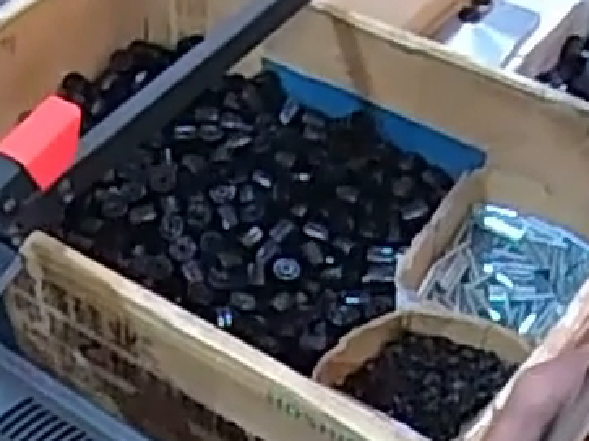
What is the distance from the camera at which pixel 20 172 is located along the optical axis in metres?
0.71

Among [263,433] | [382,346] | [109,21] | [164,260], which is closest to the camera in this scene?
[263,433]

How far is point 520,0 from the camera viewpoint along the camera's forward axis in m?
1.11

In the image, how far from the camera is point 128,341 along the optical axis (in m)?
0.76

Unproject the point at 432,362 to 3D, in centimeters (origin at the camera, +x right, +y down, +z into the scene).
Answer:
(9.8, 10.1, 84.2)

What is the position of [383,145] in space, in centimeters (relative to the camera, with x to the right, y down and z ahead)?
(7.5, -6.3, 99.9)

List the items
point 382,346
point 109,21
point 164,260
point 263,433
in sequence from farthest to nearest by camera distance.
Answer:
point 109,21 → point 164,260 → point 382,346 → point 263,433

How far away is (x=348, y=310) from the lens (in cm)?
91.3

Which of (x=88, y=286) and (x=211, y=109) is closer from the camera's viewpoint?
(x=88, y=286)

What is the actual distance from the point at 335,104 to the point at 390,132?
0.06 metres

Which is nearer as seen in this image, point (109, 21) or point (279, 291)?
point (279, 291)

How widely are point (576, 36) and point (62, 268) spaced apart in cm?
60.4

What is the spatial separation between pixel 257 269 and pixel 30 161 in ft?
0.85

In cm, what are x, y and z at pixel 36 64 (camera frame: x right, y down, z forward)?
(-21.9, -13.3, 101.1)

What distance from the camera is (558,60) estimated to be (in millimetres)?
1100

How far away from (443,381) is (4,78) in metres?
0.44

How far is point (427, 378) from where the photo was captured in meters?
0.83

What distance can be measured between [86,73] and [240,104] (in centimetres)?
14.6

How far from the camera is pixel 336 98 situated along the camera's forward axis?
3.333ft

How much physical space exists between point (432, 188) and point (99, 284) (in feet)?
1.08

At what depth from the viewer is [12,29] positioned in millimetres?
962

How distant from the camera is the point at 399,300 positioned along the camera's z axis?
86.9 cm

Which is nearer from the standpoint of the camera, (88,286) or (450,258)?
(88,286)
